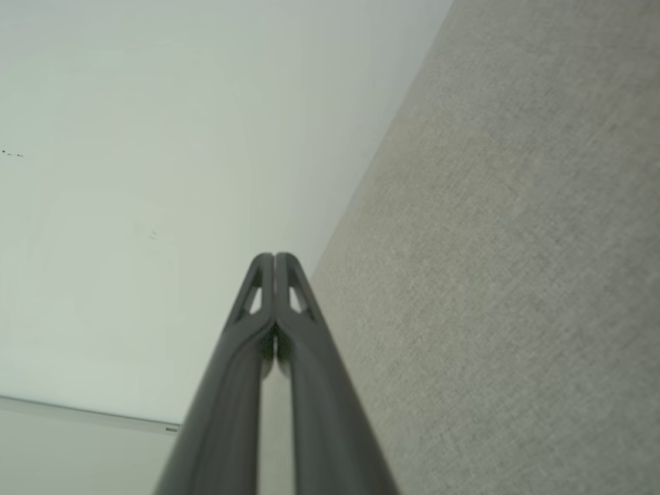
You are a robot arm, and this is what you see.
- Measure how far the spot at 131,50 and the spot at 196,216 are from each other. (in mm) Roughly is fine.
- 282 mm.
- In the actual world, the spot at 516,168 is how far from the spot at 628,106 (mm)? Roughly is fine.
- 56 mm.
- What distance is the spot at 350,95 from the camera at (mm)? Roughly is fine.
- 581 mm.
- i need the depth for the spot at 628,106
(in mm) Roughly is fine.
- 173 mm.
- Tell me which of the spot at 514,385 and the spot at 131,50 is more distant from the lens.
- The spot at 131,50.
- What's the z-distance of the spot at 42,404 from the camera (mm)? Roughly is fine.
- 889 mm.
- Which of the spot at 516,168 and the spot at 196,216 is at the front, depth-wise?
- The spot at 516,168.
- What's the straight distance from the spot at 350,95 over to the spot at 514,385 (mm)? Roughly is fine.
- 495 mm.
